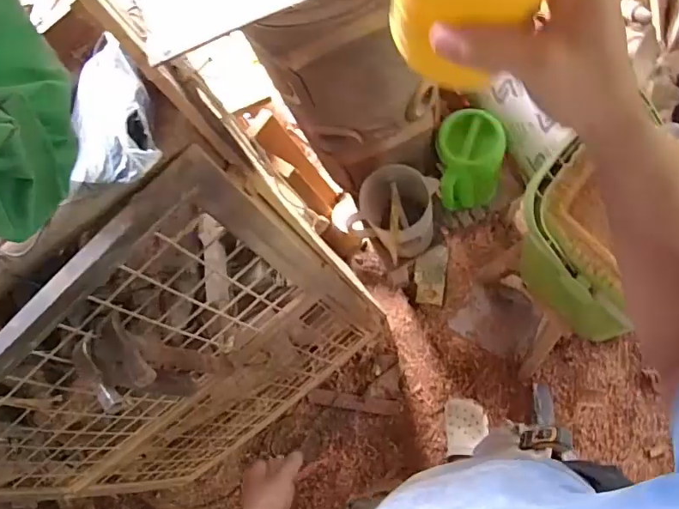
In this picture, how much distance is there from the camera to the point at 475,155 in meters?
0.964

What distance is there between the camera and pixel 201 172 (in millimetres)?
517

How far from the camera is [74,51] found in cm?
57.4

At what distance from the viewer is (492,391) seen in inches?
55.00

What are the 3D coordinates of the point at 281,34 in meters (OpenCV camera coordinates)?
(-0.072, -0.284, 0.639)

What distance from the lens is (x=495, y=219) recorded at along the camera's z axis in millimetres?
1512

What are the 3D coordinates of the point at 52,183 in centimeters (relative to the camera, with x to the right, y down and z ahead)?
(-17.8, -4.0, 29.2)

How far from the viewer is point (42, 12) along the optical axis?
0.635 meters

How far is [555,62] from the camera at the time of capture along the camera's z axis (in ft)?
0.807

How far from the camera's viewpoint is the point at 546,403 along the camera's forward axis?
135.2cm

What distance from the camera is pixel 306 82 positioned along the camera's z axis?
71.6cm

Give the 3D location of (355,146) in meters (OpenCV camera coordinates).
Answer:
(0.029, -0.184, 0.888)
